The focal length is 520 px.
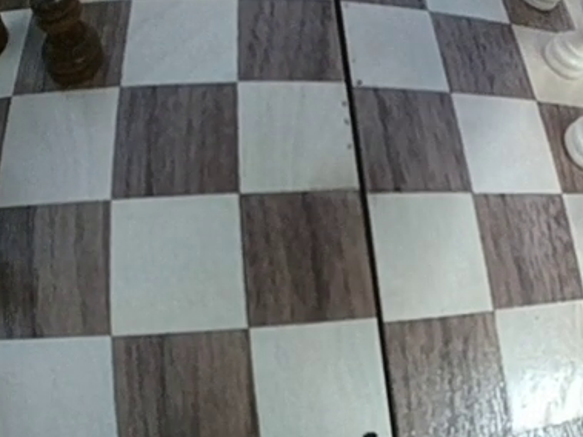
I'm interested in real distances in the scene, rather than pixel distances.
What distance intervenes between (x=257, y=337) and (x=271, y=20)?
0.085 meters

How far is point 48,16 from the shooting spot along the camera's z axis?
103 mm

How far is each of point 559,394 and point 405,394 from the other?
0.136 feet

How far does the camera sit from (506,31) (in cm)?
15.0

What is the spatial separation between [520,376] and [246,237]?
0.237ft

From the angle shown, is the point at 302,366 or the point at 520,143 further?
the point at 520,143

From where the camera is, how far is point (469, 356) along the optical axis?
0.364 feet

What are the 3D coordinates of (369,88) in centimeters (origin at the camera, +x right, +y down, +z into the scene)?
(2.0, -3.4, 13.3)

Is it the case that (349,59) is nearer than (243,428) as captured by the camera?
No

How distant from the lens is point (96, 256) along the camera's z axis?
0.109 meters

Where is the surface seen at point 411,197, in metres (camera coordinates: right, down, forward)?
(0.029, -0.005, 0.123)

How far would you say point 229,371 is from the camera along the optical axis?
0.341ft

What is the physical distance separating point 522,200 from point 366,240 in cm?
4.6

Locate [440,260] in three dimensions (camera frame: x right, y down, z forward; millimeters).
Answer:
(35, 10, 118)

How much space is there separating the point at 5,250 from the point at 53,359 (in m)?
0.028

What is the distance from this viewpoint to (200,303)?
0.108 metres

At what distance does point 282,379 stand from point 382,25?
0.101 meters

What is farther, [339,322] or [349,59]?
[349,59]

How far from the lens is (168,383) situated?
0.101 m

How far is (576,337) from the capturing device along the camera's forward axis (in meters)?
0.116

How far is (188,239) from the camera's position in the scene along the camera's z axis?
0.113 meters
